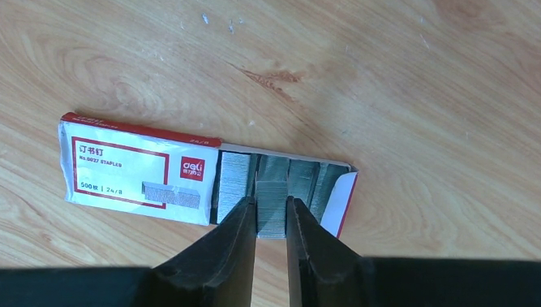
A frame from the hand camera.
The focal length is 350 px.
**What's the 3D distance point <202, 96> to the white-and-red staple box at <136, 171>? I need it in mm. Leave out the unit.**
43

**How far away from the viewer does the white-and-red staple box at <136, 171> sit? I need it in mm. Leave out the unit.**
150

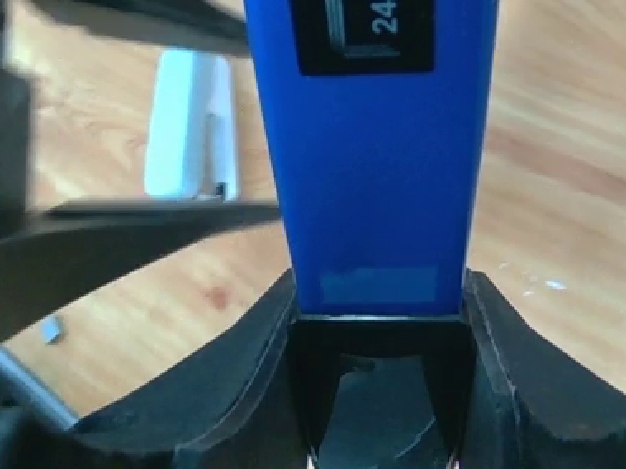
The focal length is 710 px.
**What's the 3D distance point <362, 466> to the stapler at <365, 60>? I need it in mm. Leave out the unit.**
78

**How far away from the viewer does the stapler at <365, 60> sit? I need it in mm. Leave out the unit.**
88

